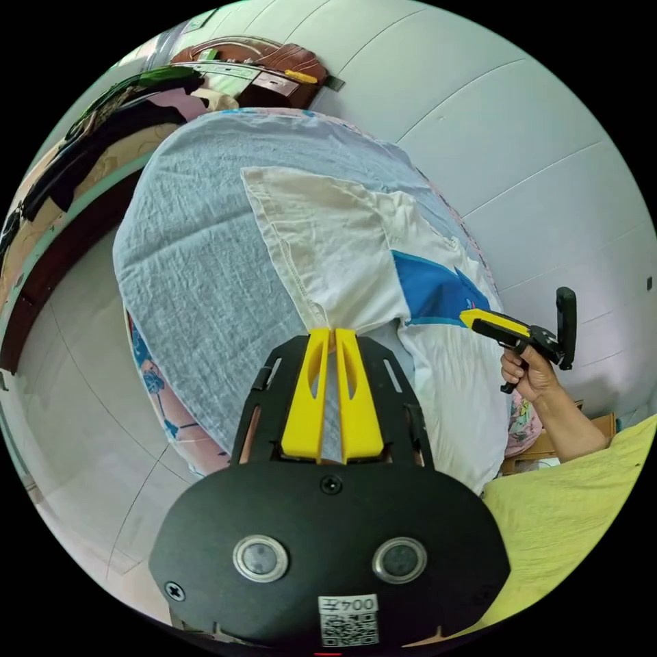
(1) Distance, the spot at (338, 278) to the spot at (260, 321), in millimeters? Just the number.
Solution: 127
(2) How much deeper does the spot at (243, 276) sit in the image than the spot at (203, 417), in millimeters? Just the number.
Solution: 57
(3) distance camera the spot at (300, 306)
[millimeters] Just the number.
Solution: 223
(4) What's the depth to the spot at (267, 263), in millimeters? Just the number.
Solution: 215
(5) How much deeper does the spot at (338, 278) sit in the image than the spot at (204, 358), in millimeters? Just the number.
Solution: 109
